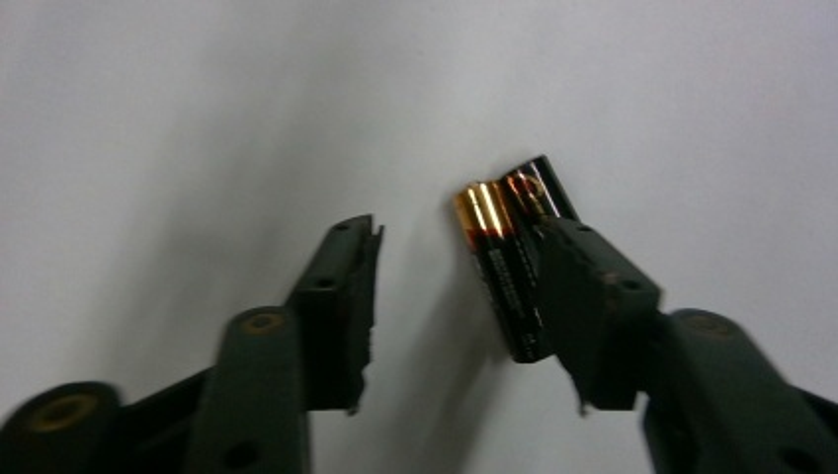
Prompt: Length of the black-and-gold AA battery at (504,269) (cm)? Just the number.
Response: 4.9

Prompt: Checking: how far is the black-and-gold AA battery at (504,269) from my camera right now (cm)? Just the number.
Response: 11.2

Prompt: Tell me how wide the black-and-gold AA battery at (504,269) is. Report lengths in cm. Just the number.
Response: 1.2

